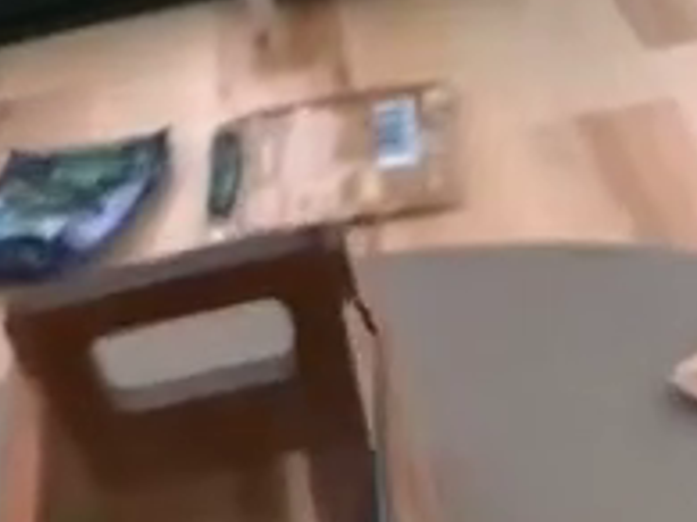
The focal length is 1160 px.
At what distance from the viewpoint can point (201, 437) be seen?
0.822ft

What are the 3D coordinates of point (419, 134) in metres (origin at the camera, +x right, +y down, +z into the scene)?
(0.021, -0.037, 0.365)

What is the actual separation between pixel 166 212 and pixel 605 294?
13.8 centimetres

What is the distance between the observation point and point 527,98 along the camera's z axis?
0.376 metres

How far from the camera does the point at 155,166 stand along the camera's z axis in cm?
37.3

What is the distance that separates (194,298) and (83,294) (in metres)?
0.022

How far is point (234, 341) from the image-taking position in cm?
30.4

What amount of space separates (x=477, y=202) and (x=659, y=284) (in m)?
0.062

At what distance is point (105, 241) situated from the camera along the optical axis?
0.346m

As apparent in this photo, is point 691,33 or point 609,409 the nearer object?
point 609,409

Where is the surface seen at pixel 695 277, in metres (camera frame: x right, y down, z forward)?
(0.086, 0.005, 0.298)

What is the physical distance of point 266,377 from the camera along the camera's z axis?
24.7cm

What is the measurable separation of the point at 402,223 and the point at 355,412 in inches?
3.78

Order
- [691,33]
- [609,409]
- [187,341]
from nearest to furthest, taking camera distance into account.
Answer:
1. [609,409]
2. [187,341]
3. [691,33]

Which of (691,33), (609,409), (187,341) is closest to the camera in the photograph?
(609,409)

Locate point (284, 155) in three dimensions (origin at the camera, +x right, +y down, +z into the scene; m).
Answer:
(-0.021, -0.032, 0.369)

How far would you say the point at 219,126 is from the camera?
0.390 meters

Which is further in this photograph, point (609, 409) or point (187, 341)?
point (187, 341)

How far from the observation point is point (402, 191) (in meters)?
0.345

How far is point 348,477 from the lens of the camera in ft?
0.812

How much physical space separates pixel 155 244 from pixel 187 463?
10.8 cm

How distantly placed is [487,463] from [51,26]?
292mm
